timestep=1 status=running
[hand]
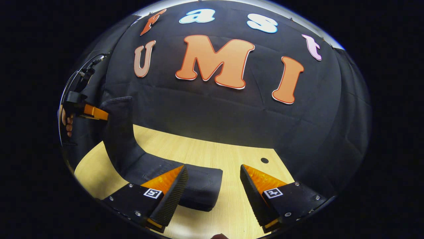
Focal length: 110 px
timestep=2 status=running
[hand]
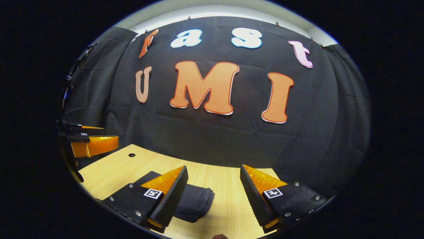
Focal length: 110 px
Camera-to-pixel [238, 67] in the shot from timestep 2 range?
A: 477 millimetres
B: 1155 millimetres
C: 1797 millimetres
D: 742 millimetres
A

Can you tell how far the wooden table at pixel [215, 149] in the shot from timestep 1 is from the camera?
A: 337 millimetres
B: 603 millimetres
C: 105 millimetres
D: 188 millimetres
B

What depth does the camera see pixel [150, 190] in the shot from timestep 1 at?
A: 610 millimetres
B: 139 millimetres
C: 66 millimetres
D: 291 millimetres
C

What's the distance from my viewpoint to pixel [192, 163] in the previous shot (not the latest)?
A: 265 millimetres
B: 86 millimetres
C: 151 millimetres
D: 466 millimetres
D

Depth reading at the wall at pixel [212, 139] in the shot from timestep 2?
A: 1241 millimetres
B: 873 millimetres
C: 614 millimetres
C

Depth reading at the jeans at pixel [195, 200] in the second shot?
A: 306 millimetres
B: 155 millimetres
A

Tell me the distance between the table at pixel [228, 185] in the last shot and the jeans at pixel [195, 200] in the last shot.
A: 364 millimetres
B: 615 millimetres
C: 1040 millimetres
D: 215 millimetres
D

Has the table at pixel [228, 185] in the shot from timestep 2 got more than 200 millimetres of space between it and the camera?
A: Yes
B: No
A

